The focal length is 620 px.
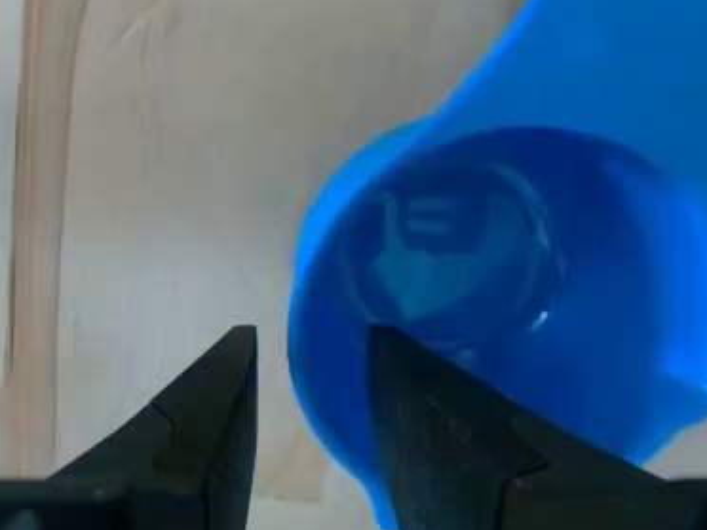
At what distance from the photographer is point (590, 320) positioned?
0.140 m

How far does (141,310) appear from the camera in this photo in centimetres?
14.9

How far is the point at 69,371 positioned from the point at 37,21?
85mm

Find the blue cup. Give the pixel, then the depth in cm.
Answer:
(515, 312), 15.4 cm

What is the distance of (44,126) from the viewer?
0.132 m

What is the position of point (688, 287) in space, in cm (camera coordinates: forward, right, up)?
(11.8, 5.8, -0.4)

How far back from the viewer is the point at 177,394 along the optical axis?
0.075 m

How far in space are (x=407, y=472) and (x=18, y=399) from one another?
0.114 metres

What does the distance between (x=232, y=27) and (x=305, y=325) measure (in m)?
0.069

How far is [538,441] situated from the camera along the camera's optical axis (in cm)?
7.0

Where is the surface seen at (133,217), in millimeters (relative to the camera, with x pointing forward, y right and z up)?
(142, -53, 11)

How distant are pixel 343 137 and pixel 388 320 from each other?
0.147ft

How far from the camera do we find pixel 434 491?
0.259ft

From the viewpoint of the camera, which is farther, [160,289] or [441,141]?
[160,289]

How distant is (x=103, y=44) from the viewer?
0.128 metres

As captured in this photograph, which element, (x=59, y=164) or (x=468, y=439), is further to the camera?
(x=59, y=164)

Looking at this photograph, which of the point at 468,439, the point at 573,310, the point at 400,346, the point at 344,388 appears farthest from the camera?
the point at 573,310

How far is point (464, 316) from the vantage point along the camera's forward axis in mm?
155
